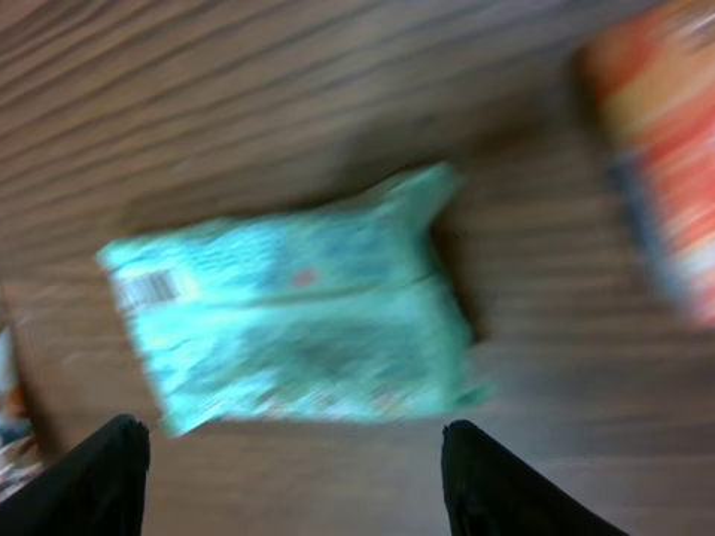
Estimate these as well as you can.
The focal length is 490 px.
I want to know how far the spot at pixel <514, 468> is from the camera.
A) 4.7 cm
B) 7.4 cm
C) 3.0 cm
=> B
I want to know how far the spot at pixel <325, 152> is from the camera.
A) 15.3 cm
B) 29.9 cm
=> A
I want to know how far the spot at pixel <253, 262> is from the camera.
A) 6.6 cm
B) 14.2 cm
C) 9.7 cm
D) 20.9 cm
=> B
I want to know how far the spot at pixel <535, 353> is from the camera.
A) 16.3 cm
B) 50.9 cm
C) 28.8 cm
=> A
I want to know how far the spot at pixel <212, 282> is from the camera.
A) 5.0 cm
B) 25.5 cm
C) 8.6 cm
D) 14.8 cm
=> D
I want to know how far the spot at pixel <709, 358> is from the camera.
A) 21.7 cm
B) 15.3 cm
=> B
